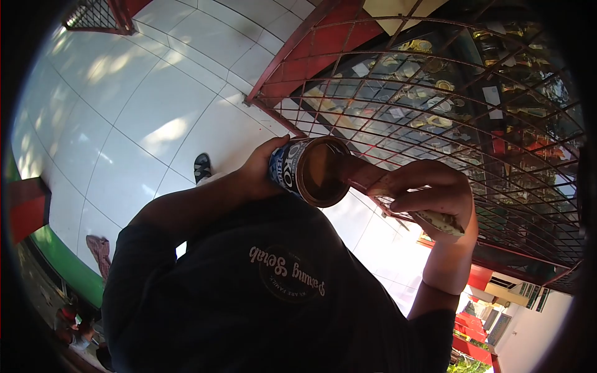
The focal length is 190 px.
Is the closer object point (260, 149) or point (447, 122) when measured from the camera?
point (260, 149)

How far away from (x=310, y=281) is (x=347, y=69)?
886 millimetres

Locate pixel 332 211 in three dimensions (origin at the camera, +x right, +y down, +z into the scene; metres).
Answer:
(0.322, 0.209, 1.852)

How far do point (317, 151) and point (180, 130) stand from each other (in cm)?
116.2

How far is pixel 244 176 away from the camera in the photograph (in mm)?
317

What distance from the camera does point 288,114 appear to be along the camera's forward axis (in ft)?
4.275

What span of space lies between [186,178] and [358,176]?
46.69 inches

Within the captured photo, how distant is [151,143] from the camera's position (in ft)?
2.986

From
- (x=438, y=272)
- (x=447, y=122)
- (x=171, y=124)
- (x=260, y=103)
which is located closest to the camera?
(x=438, y=272)

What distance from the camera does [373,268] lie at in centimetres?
207.2

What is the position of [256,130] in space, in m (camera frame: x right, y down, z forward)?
(-0.301, -0.418, 1.270)

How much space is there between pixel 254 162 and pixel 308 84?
2.931 feet

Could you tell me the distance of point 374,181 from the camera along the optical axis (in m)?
0.213

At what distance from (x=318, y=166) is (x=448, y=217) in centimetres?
21.4

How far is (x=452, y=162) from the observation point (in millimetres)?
850

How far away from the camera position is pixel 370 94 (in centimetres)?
103.2

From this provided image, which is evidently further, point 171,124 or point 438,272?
point 171,124

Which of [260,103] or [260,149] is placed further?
[260,103]

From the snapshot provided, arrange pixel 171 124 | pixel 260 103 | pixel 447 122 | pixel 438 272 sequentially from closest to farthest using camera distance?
pixel 438 272 < pixel 447 122 < pixel 171 124 < pixel 260 103

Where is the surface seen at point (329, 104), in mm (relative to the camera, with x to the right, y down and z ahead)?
(211, -607, 1249)

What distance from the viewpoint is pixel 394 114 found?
0.845 metres

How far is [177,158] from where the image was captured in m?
1.066

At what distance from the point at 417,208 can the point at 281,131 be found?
4.168ft
